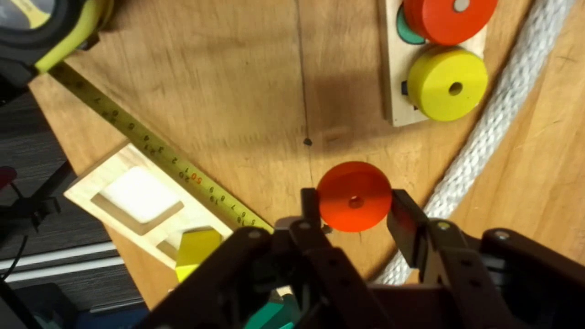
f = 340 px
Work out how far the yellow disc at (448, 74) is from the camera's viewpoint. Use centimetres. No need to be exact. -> approximately 17 centimetres
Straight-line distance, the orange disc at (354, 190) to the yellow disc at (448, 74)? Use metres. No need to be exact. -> approximately 0.07 metres
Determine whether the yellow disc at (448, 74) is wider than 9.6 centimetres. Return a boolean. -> false
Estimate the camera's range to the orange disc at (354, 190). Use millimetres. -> approximately 166 millimetres
